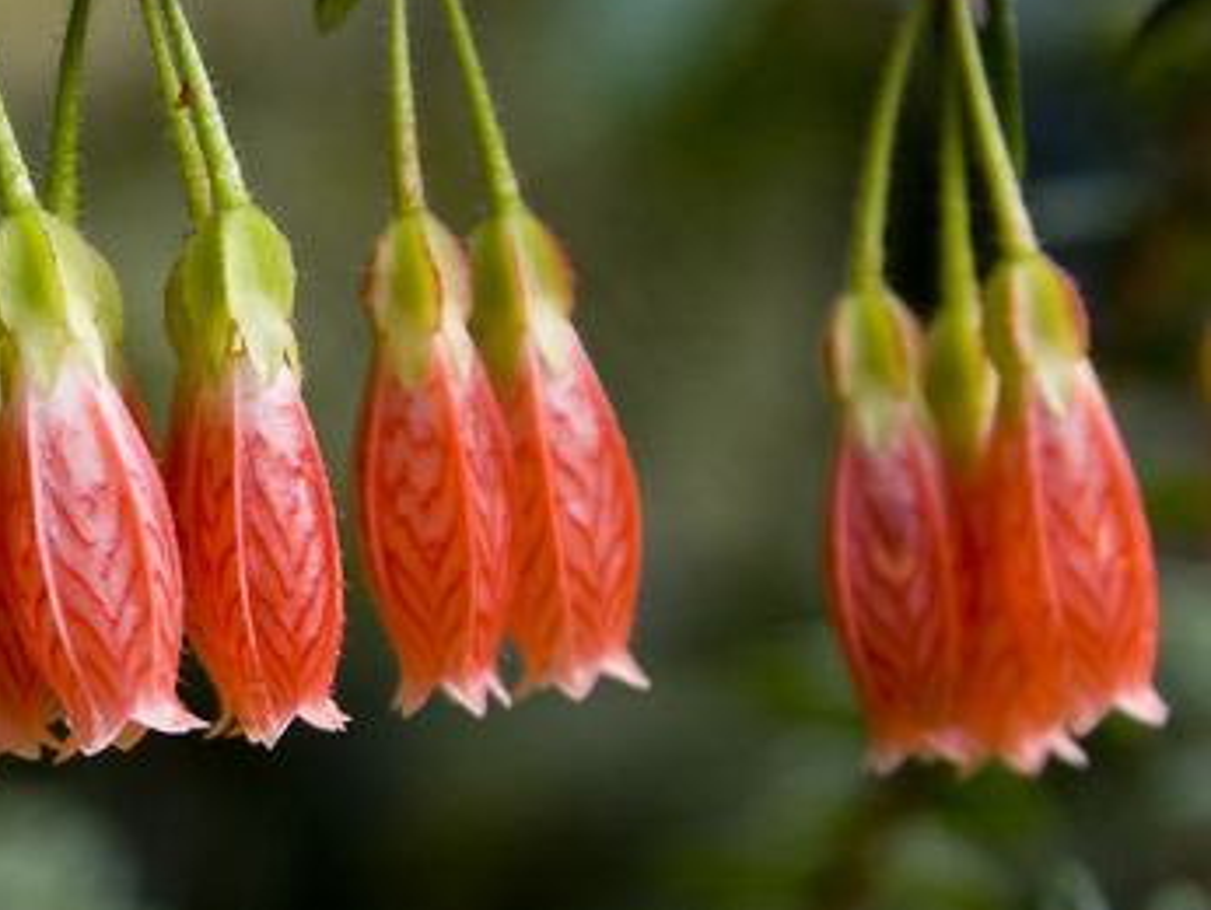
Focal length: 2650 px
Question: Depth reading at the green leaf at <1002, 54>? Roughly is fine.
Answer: 5 inches

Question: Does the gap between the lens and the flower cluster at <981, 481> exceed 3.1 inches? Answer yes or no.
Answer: yes

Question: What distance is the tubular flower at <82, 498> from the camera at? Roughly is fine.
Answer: 5 inches

